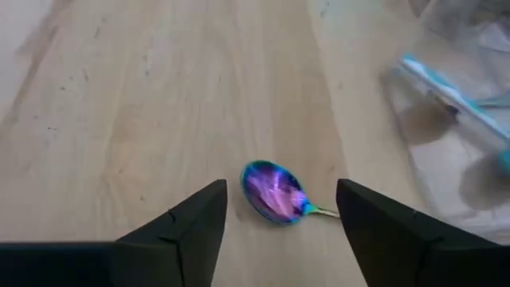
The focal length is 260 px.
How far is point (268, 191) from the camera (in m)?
0.137
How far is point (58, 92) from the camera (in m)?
0.150
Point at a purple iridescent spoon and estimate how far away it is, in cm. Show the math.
Pixel: (273, 191)
Edges: (268, 219), (299, 183)
Size in pixels = sqrt((299 - 268)^2 + (219 - 183)^2) = 48 px
Real size: about 2.7 cm
Depth = focal length * real size / size in pixels = 260 * 2.7 / 48 = 14.6 cm
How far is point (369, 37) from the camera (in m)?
0.257
